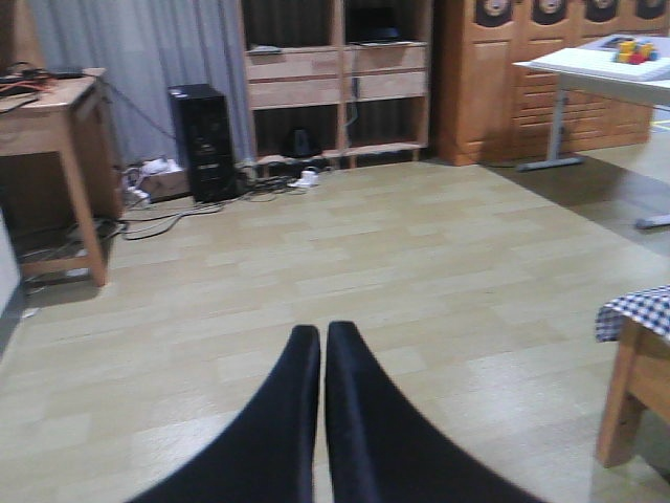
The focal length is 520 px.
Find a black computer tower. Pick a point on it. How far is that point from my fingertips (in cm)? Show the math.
Where the fingertips would meet: pixel (322, 361), depth ≈ 12.0 cm
Black computer tower: pixel (199, 105), depth ≈ 270.3 cm
Forward = object depth − fingertip depth = 270.3 − 12.0 = 258.3 cm
Right of the fingertips ≈ -63.5 cm
Down from the fingertips ≈ -68.4 cm
Total distance = √(forward² + right² + down²) = √(258.3² + (-63.5)² + (-68.4)²) = 274.6 cm
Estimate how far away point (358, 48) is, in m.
3.12
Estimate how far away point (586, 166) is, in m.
3.28
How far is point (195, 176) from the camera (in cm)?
283.9
